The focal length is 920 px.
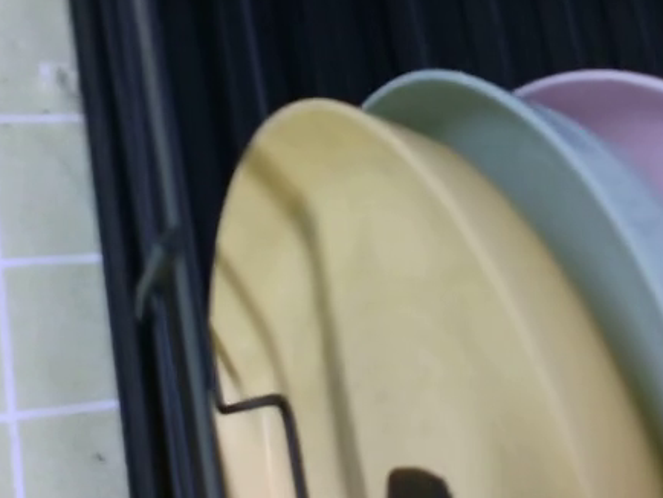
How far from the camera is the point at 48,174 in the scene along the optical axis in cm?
33.0

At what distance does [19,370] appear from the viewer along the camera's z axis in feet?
1.019

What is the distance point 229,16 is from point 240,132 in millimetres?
46

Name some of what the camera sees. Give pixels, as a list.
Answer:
- yellow plate (413,359)

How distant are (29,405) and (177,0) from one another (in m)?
0.155

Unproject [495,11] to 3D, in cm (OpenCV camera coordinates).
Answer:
(6.3, -9.1, 36.6)

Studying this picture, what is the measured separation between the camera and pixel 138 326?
30.9 cm

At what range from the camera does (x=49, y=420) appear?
0.309m

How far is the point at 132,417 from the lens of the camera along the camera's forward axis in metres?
0.305

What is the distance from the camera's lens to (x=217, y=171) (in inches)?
13.06

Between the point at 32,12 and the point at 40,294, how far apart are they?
0.106 meters

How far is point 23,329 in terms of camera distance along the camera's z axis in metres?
0.314

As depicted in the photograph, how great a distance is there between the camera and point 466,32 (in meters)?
0.362

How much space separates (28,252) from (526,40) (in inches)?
7.96

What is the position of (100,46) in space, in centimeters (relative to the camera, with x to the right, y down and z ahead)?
(-8.1, -7.1, 32.7)
